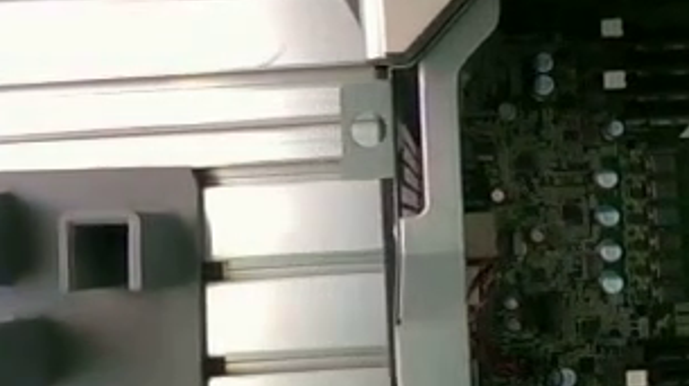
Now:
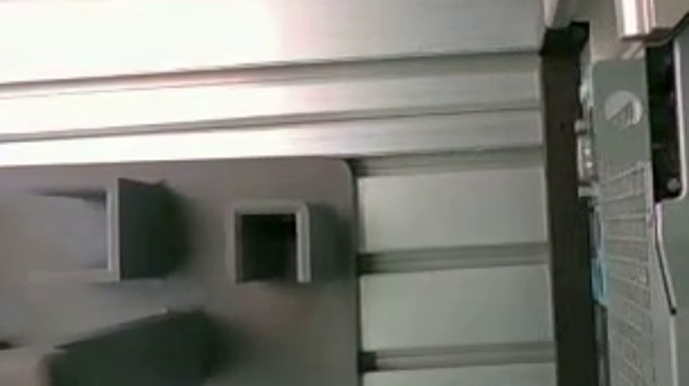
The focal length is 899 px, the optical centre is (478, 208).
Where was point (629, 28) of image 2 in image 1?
[371, 51]
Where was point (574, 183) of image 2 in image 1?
hidden
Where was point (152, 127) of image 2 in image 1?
[3, 138]
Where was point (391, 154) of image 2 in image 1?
[237, 165]
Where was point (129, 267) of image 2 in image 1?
out of view
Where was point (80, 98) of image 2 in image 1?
out of view
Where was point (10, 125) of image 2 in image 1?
out of view
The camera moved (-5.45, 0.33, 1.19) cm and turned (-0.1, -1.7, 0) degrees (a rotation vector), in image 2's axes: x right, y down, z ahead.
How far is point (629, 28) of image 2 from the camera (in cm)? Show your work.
Same point in image 1: (371, 51)
Lens distortion: small
Corrected for the turn = (371, 51) rotated by (0.1, 1.7, 0) degrees = (398, 50)
Parallax in x = 398 - 629 = -231 px
Pixels from centre = 398 - 478 = -80 px
Depth = (focal length * move right - pixels from centre * move ahead) / parallax = (899 * (-5.45) - (-80) * 1.19) / (-231) = (-4899.55 - (-95.2)) / (-231) = -4804.35 / (-231) = 20.8 cm
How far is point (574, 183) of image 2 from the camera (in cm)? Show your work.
Same point in image 1: hidden, so can't triangulate
Estimated depth: about 34.6 cm
